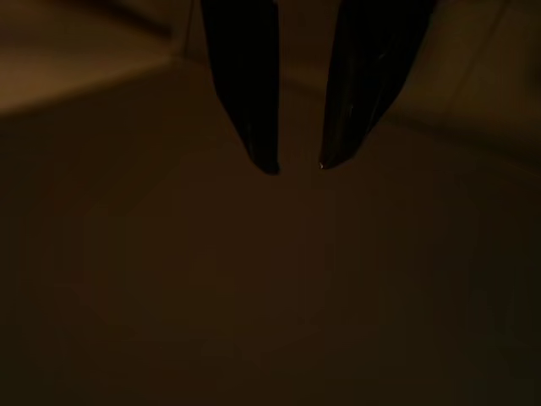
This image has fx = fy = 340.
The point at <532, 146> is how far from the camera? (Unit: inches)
~34.4 inches
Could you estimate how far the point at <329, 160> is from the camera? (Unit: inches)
~3.7 inches
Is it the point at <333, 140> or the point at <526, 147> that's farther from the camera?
the point at <526, 147>
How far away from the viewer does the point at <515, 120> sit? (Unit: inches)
~33.9 inches
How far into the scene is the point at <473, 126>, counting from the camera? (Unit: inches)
~34.3 inches
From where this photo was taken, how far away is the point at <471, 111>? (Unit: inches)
~33.8 inches
